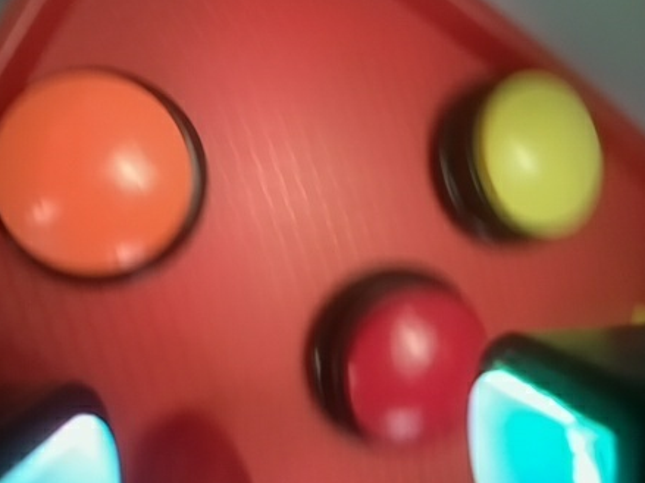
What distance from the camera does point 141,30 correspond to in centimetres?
20.3

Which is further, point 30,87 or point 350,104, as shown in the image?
point 350,104

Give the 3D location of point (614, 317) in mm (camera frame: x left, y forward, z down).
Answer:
(-174, 286, 45)

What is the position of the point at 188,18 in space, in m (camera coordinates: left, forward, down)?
(0.059, 0.209, -0.099)

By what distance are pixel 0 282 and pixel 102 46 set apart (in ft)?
0.35

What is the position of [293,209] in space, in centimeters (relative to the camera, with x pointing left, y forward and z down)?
(1.3, 22.5, -1.5)

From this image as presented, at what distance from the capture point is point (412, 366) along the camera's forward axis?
0.20m

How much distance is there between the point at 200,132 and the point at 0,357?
0.12 m

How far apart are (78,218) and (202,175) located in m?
0.05

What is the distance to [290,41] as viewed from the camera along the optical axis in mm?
224

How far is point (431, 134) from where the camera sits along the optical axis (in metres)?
0.25

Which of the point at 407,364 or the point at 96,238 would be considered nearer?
the point at 96,238

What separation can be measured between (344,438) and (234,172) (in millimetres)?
137

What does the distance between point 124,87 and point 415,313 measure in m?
0.14

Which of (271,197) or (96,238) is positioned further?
(271,197)

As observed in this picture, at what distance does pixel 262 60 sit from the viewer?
220 mm

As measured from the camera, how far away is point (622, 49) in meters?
0.29

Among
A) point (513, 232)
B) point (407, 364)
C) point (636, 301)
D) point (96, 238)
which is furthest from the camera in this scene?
point (636, 301)

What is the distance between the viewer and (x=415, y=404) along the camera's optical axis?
20.7 cm

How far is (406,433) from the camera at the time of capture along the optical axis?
0.21 m

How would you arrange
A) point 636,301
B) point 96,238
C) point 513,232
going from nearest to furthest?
1. point 96,238
2. point 513,232
3. point 636,301

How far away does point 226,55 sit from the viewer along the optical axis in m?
0.21

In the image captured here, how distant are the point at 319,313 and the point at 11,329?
0.431ft
